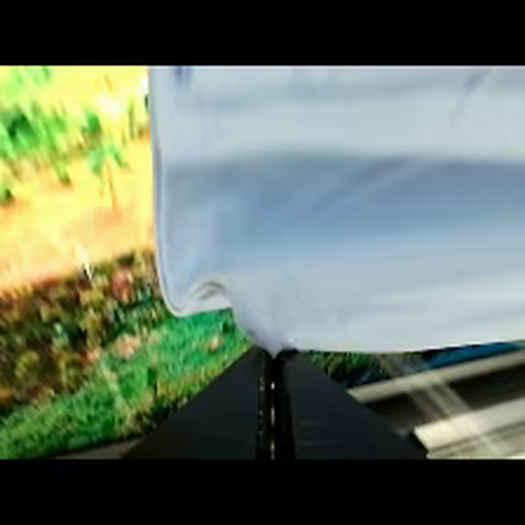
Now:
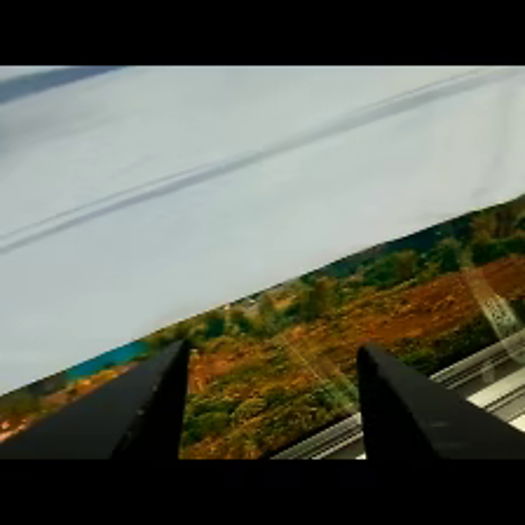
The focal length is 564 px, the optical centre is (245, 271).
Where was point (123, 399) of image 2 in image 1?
on the gripper
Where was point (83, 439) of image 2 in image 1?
on the gripper
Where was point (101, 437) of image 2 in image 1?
on the gripper
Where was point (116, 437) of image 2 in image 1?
on the gripper
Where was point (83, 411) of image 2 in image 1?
on the gripper
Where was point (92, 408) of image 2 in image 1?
on the gripper
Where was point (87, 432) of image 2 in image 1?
on the gripper
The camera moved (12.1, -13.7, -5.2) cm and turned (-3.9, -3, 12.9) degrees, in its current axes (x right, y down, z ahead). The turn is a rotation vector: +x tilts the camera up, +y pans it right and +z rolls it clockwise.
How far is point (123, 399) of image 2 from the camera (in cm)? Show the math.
In image 1: it moves with the camera, so can't triangulate
Depth ≈ 11.2 cm
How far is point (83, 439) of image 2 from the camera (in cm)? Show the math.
In image 1: it moves with the camera, so can't triangulate
Depth ≈ 9.6 cm
